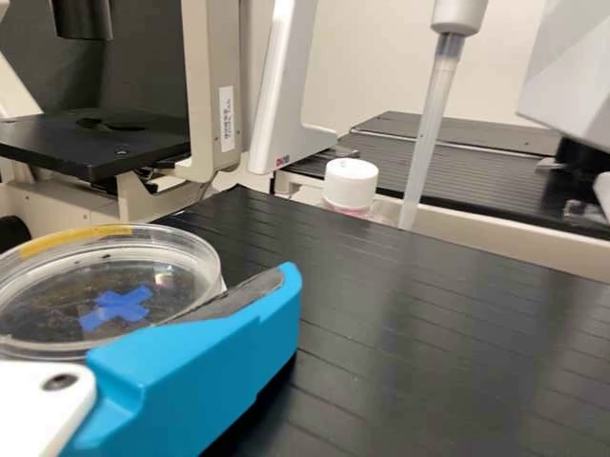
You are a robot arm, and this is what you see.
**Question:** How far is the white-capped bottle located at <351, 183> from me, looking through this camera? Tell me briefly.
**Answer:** 30.1 cm or so.

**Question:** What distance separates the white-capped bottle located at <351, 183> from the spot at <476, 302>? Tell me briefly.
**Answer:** Roughly 12.4 cm.

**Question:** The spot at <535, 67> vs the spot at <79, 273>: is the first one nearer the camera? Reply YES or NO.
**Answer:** NO.

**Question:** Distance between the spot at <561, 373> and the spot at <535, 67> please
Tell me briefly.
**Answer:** About 40.4 cm.

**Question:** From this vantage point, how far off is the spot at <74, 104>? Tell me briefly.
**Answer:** It's roughly 68.1 cm from the lens.

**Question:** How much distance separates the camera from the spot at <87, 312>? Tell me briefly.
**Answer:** Approximately 17.9 cm.

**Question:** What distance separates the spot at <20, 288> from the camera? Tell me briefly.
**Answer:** The spot at <20, 288> sits about 18.7 cm away.

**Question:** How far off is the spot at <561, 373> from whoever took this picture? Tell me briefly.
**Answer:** That's 16.8 cm.

